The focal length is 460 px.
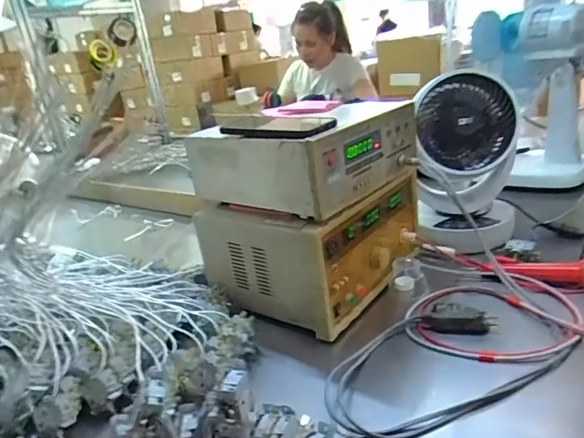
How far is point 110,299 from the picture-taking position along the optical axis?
2.150 ft

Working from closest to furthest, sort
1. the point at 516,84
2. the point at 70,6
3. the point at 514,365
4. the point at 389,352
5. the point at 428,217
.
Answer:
the point at 514,365, the point at 389,352, the point at 428,217, the point at 516,84, the point at 70,6

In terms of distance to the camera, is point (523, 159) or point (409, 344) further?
point (523, 159)

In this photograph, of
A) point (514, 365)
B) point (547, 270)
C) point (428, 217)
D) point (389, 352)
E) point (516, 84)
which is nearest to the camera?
point (514, 365)

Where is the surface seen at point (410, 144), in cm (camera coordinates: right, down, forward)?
(19.6, -12.3, 75.5)

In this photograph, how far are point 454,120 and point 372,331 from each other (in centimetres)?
42.4

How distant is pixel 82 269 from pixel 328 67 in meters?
1.77

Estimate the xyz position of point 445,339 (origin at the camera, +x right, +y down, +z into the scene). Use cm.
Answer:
(21.2, 16.5, 62.8)

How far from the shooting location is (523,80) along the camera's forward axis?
112.3 cm

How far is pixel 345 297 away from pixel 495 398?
236 mm

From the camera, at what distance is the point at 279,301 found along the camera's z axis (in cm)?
68.8

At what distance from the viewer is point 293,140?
58.1 cm

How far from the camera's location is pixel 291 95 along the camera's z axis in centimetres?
240.3

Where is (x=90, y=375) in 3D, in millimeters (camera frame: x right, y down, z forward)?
(-264, 206, 600)

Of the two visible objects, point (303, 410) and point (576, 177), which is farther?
point (576, 177)

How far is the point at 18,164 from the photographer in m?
1.75

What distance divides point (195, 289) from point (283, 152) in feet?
0.89

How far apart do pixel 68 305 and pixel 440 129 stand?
0.70m

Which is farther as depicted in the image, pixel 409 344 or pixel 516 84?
pixel 516 84

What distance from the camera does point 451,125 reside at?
2.836 ft

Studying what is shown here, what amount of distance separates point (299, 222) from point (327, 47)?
161.3 cm

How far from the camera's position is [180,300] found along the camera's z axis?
673 millimetres

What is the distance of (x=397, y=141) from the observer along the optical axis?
2.390ft
